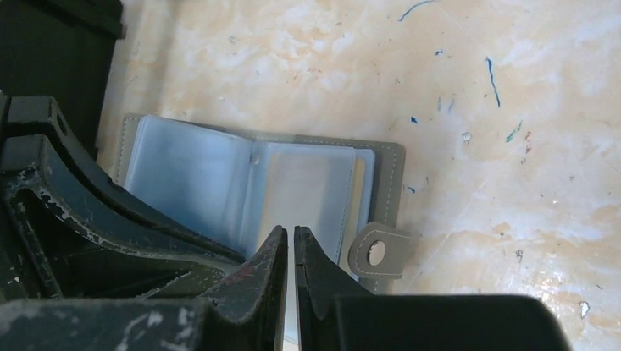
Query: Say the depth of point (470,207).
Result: About 6.6in
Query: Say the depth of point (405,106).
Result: About 7.3in
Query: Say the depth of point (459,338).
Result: About 1.2in
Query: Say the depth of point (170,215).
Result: About 7.5in
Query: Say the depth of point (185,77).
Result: About 9.3in
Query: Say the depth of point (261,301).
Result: About 2.9in
